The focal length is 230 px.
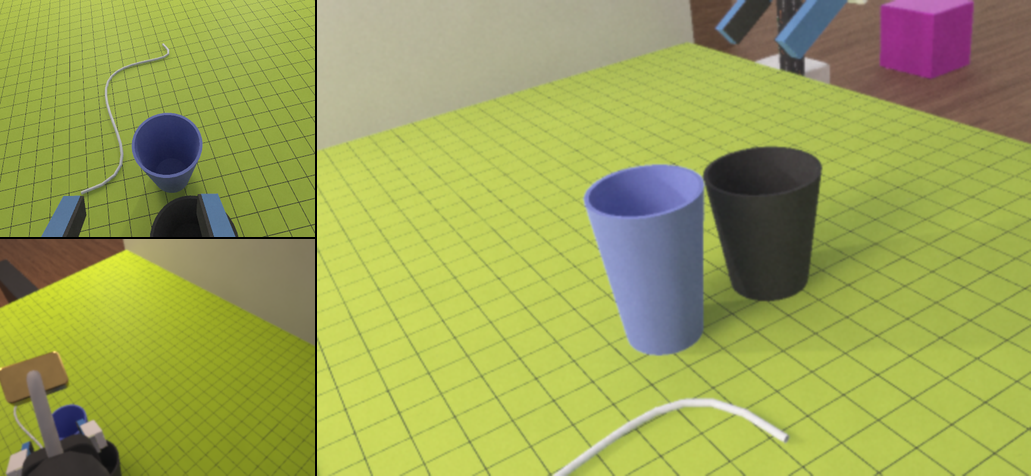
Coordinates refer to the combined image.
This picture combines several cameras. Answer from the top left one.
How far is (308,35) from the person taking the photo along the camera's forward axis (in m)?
0.452

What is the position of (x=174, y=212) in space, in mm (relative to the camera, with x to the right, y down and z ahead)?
(18, 102, 249)

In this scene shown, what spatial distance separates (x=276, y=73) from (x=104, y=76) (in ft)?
1.065

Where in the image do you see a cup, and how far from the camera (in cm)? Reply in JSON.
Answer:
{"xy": [179, 234], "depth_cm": 29.0}

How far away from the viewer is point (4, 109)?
43.3 cm

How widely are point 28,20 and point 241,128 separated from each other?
22.97 inches

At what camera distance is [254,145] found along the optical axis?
1.133 feet

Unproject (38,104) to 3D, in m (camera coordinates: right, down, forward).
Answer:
(-0.229, -0.027, 0.431)

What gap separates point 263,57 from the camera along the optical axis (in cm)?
43.5

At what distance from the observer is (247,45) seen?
456 millimetres

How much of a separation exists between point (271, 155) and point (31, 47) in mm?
541

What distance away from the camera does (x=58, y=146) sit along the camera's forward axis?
1.242 ft

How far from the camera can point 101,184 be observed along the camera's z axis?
0.333 metres

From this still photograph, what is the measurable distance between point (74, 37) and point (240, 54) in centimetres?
37.3

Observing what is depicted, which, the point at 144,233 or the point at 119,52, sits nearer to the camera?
the point at 144,233

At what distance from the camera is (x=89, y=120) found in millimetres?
399
